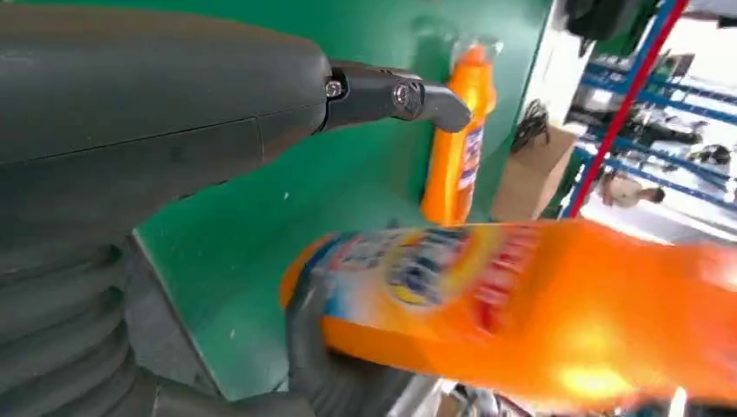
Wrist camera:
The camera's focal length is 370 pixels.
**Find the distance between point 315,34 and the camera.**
approximately 12.7 inches

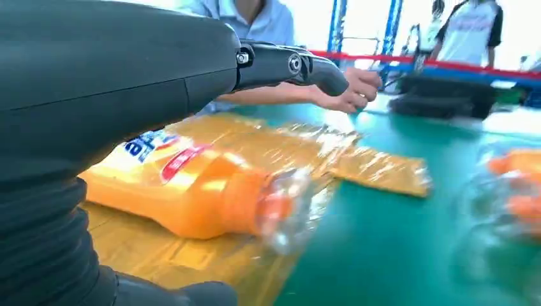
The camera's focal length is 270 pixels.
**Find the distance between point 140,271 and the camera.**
approximately 8.2 inches

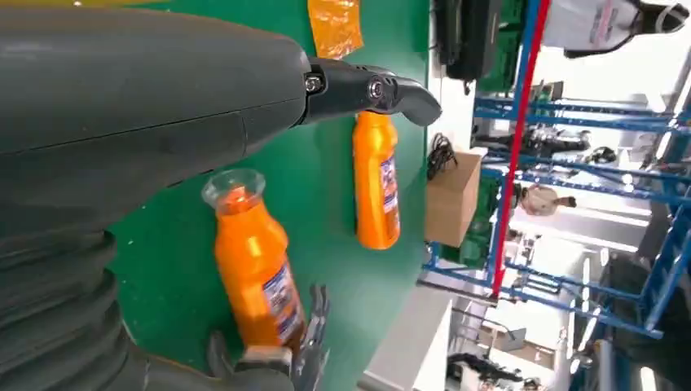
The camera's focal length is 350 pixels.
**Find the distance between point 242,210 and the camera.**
approximately 13.7 inches

